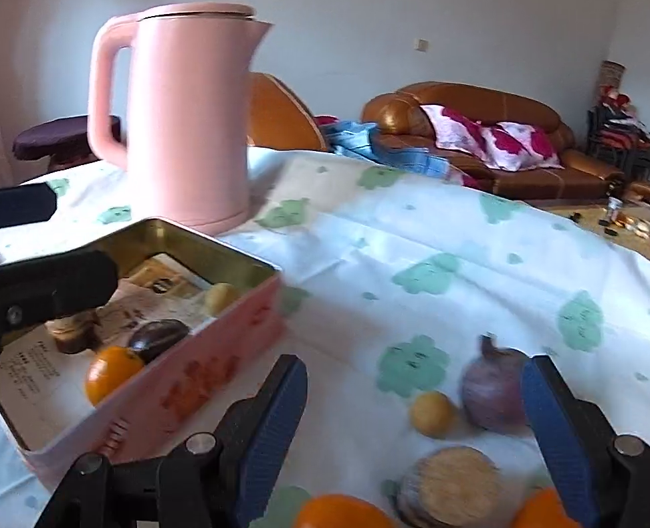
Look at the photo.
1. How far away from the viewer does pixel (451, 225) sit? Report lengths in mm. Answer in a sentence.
From the viewpoint of this photo, pixel (451, 225) is 391 mm away.
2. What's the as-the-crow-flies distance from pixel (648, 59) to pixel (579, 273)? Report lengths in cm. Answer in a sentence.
Measured point to point, pixel (648, 59) and pixel (579, 273) are 456.2 cm apart.
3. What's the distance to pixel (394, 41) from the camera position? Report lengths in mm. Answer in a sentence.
In camera coordinates, pixel (394, 41) has a depth of 2559 mm.
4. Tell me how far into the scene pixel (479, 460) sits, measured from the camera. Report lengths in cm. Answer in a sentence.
Pixel (479, 460) appears at a camera distance of 15.3 cm.
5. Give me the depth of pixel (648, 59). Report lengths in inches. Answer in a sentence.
Seen from the camera, pixel (648, 59) lies at a depth of 114.3 in.
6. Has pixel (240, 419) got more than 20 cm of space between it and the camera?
No.
